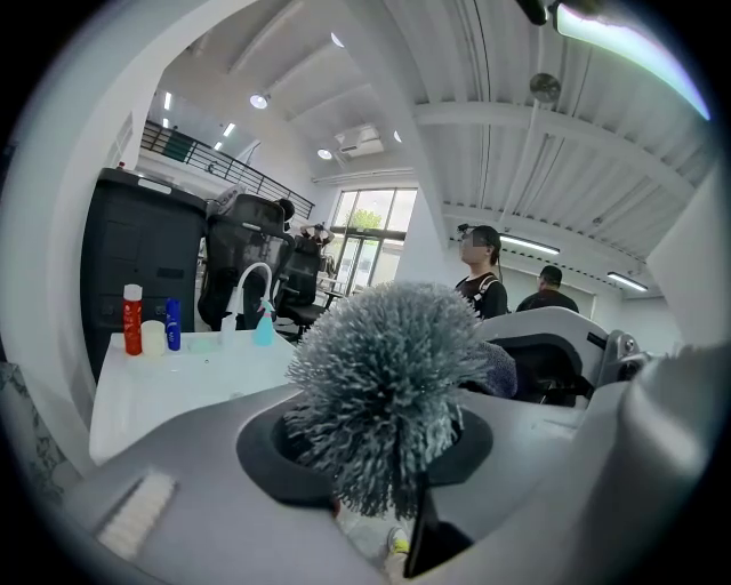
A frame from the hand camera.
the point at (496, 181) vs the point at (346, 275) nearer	the point at (496, 181)
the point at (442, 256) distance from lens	3.76m
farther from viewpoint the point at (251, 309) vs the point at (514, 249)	the point at (514, 249)
